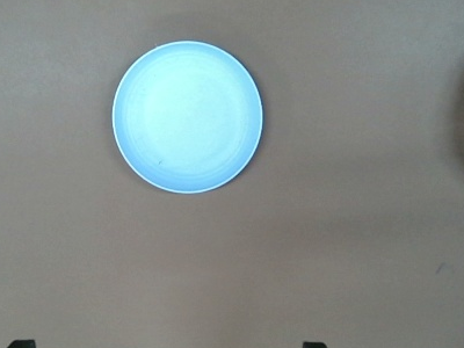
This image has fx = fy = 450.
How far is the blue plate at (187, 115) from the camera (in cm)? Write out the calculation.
Physical size ≈ 20.0 cm
Opposite edges: (187, 41), (187, 193)
Apparent size = 193 − 41 = 152 px
Distance = focal length × physical size / apparent size = 450 × 20.0 / 152 = 59.2 cm
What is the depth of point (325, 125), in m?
0.61
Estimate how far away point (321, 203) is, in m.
0.64
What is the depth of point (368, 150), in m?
0.62
